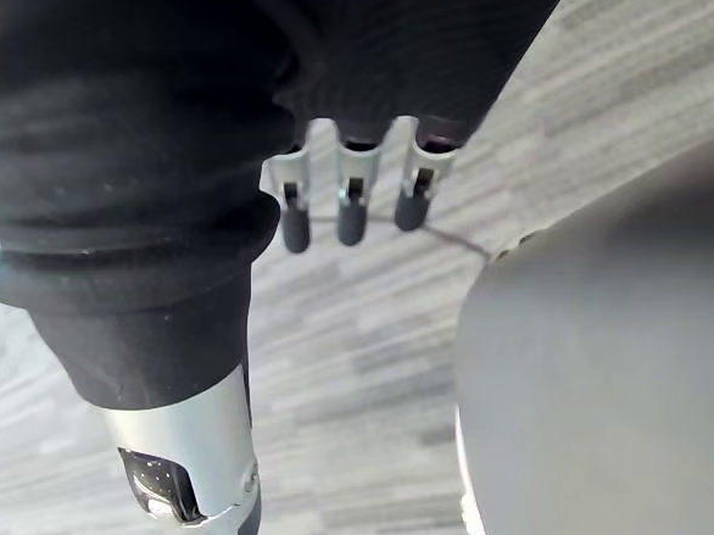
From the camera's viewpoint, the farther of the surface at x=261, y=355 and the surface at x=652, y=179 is the surface at x=261, y=355.
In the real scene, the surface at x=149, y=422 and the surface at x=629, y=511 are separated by 11 centimetres, point to point.
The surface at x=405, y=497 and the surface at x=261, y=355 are 35 centimetres apart.
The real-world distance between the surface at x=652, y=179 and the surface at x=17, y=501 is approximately 153 centimetres.
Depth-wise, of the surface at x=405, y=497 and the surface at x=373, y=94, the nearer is the surface at x=373, y=94.
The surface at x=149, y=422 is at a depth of 7 centimetres.
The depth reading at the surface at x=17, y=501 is 96 centimetres.
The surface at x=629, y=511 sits 9 centimetres from the camera.
